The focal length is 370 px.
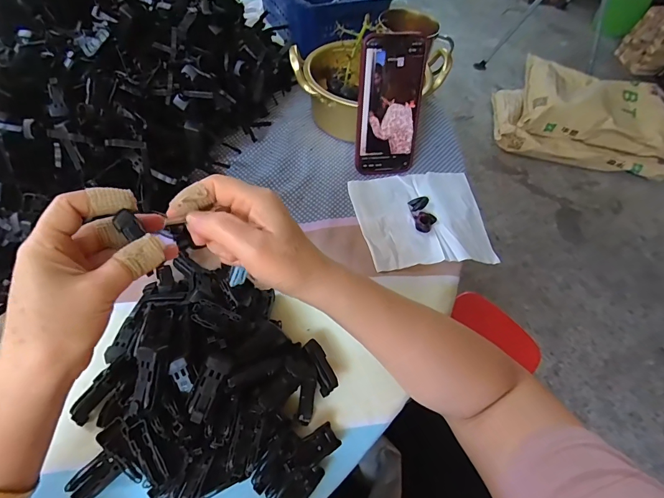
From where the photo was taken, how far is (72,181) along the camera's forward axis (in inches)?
15.73

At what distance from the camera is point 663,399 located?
1.245 m

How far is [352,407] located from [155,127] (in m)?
0.380

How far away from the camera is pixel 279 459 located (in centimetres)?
28.7

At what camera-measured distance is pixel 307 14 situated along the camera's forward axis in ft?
1.916

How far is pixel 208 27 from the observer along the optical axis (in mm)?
471

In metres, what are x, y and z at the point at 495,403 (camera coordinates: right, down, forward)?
(0.134, 0.128, 0.319)

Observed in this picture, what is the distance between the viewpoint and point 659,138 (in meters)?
1.828

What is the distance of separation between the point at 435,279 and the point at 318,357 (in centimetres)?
16.1

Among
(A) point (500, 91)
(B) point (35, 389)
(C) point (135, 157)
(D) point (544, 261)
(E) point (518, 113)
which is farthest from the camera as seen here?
(A) point (500, 91)

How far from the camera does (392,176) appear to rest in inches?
19.41

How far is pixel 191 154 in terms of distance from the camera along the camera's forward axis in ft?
1.407

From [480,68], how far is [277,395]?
2.807 meters

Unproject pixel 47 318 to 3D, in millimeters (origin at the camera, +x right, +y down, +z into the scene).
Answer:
(-152, 37, 190)

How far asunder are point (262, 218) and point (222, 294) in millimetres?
121

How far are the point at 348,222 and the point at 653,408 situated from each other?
1.353 metres

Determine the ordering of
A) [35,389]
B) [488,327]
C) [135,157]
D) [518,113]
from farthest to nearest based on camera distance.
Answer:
[518,113] → [488,327] → [135,157] → [35,389]

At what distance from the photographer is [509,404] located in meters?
0.316

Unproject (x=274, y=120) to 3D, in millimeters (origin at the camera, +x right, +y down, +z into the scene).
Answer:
(-86, -191, 550)

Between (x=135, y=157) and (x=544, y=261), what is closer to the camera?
(x=135, y=157)

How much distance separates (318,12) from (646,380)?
4.834 feet

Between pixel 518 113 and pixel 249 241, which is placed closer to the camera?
pixel 249 241

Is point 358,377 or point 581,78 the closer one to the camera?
point 358,377
